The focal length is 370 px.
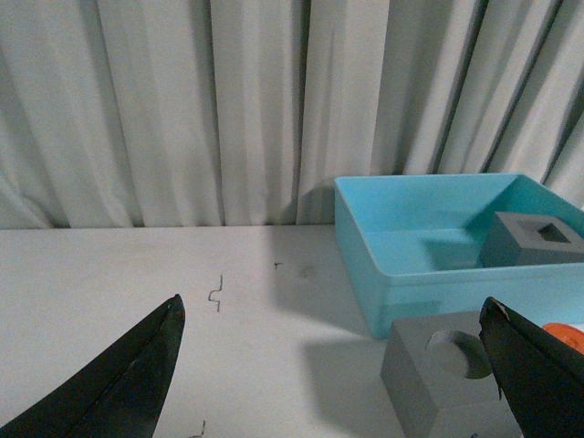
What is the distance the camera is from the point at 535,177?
614 mm

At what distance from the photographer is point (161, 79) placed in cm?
47.5

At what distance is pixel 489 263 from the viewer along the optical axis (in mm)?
515

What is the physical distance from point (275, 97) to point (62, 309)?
0.39 metres

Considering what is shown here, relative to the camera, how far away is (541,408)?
0.08 m

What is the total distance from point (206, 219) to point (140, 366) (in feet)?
1.82

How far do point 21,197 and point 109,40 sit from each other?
29.4 cm

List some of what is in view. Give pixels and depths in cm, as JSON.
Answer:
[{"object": "round-recess cube", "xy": [444, 374], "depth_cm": 28.3}]

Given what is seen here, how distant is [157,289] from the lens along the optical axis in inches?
19.11

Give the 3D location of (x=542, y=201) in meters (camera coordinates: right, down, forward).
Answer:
(0.378, -0.035, 0.545)

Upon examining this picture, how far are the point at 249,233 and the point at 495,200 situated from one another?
0.41 metres

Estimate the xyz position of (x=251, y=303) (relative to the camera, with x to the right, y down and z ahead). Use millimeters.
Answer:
(-52, 101, 468)

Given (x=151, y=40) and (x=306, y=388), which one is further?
(x=151, y=40)

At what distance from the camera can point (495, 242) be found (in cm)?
49.8

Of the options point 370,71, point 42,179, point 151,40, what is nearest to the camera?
point 151,40

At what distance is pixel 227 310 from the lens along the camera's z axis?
17.97 inches

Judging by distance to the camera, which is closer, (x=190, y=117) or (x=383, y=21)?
(x=383, y=21)

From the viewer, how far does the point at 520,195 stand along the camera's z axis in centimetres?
58.7
